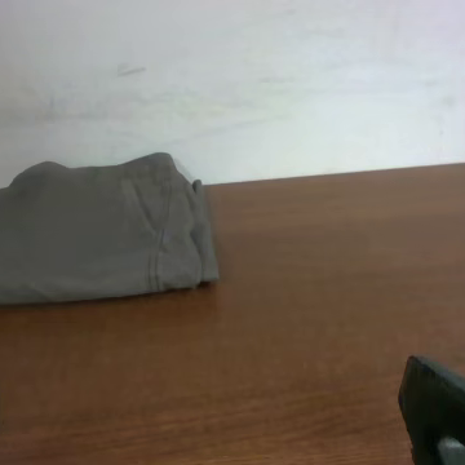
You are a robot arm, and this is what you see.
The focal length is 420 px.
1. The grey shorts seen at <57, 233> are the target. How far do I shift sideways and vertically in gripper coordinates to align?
6.2 inches left / 5.1 inches down
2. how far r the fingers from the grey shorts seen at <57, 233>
around 15.8 inches
